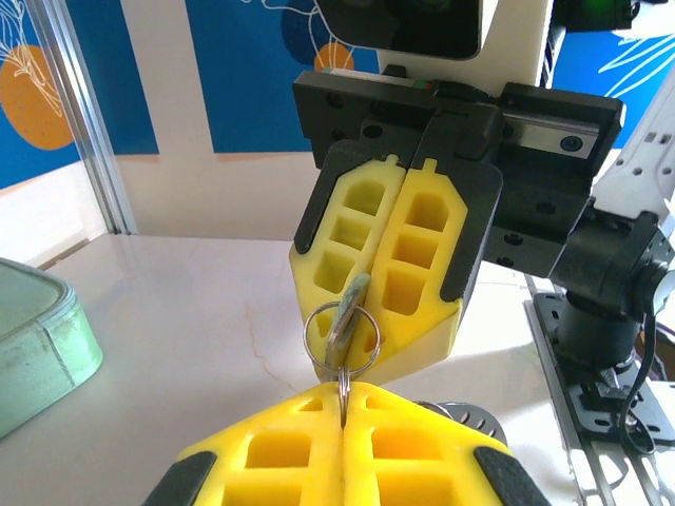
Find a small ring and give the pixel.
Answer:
(340, 339)

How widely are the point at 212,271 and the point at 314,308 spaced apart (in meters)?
0.525

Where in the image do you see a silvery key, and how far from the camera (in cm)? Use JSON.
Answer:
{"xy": [349, 306], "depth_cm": 10.8}

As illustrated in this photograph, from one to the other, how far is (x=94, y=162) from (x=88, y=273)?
25.0 centimetres

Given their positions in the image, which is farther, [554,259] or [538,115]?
[554,259]

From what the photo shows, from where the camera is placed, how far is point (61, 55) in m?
0.682

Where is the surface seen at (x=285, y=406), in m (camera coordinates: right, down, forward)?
(-0.010, 0.030, 0.080)

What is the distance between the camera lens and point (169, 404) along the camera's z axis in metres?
0.386

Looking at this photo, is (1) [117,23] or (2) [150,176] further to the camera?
(2) [150,176]

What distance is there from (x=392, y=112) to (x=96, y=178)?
0.807m

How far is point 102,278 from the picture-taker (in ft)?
2.013

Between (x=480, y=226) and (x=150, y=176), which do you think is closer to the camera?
(x=480, y=226)

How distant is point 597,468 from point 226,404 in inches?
12.04

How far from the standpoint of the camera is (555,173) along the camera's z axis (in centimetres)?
13.4

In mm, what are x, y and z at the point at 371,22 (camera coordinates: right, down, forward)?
(8, -56, 101)

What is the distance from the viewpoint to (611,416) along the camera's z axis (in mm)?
334

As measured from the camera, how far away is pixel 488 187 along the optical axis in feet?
0.365

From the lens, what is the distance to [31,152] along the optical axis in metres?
0.661

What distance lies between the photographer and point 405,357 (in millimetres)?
111
